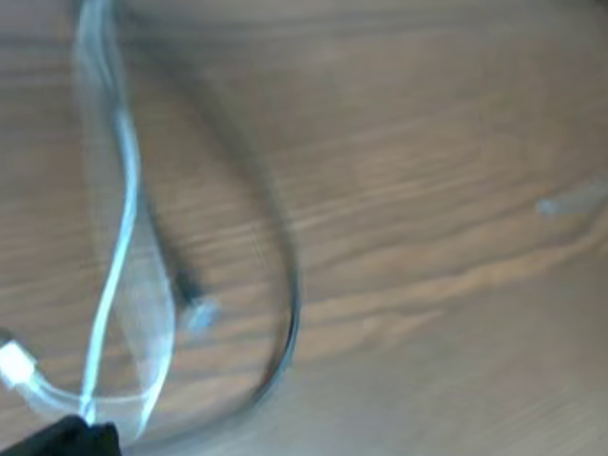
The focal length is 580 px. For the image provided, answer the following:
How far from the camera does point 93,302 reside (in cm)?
31.2

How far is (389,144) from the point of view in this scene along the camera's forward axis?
379 millimetres

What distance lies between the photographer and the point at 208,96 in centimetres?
35.5

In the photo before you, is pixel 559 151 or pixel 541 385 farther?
pixel 559 151

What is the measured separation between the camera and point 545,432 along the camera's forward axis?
1.181 feet

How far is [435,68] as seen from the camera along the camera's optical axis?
1.318 feet

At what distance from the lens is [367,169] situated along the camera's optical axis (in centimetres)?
37.0

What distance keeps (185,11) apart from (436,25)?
0.571 feet

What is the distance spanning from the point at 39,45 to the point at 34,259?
120mm

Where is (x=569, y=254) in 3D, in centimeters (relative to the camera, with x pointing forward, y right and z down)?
(39.6, 19.2, 1.9)

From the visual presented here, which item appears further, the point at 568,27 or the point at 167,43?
the point at 568,27

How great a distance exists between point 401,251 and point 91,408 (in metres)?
0.20

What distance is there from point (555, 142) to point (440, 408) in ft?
0.71

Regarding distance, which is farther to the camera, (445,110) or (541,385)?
(445,110)

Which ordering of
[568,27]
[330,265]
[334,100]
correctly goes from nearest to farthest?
[330,265]
[334,100]
[568,27]

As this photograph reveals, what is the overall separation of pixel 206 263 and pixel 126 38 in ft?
0.46

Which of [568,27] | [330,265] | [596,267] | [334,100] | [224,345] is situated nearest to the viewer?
[224,345]

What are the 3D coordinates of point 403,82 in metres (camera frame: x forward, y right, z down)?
(0.393, 0.069, -0.099)

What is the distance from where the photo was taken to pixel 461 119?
1.305ft

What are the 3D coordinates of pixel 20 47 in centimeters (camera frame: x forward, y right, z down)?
(33.4, -15.3, -9.8)

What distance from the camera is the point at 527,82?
1.382 ft

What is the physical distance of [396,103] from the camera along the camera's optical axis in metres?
0.39

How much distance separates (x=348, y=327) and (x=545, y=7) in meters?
0.30
